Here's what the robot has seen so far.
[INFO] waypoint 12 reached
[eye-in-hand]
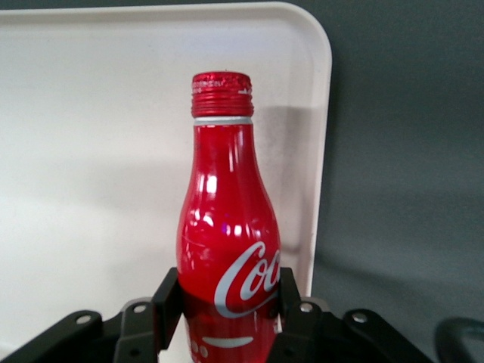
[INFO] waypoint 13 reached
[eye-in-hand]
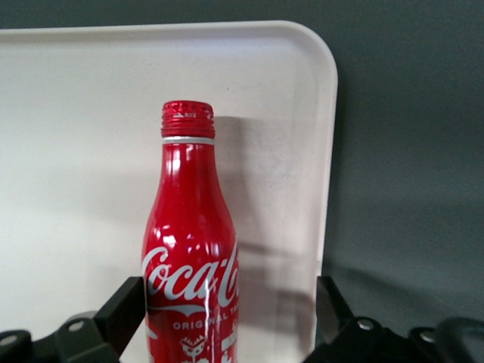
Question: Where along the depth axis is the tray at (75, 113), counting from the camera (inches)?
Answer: 8.4 inches

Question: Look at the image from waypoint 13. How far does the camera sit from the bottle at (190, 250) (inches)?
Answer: 5.3 inches

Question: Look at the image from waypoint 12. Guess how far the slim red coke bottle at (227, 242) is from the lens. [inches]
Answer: 4.8 inches

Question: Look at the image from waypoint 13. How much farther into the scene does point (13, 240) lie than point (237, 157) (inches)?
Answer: 1.4 inches

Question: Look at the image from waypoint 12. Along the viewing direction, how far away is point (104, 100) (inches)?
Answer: 8.4 inches

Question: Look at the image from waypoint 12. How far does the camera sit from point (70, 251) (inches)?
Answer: 8.9 inches

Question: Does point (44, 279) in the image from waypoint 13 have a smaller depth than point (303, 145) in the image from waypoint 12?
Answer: no

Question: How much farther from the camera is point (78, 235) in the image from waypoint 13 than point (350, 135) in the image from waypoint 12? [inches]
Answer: 1.2 inches

